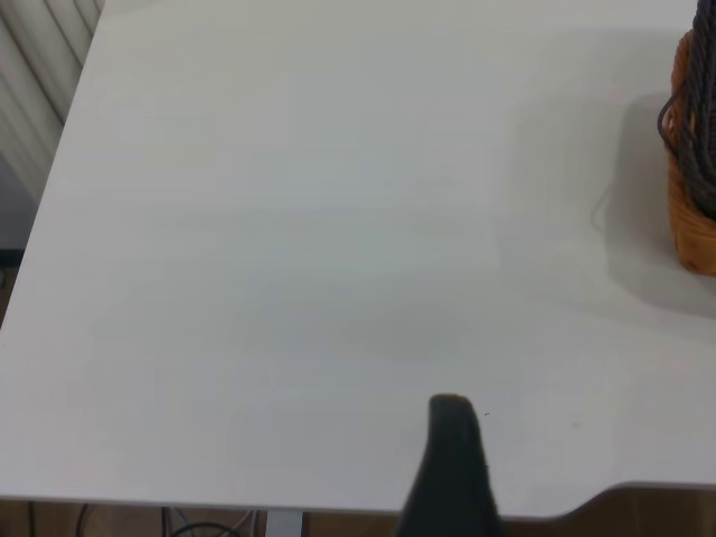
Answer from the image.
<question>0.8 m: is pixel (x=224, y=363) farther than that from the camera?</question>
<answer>no</answer>
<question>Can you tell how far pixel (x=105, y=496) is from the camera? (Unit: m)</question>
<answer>I'd say 0.465 m.</answer>
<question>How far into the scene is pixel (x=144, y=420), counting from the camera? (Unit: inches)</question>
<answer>Its depth is about 19.2 in.</answer>
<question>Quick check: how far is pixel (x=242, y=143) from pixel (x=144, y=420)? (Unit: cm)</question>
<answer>The distance is about 24.8 cm.</answer>
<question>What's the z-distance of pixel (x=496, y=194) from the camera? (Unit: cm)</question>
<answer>Pixel (x=496, y=194) sits about 56.9 cm away.</answer>
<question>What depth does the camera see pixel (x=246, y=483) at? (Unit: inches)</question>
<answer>Depth: 18.4 in.</answer>
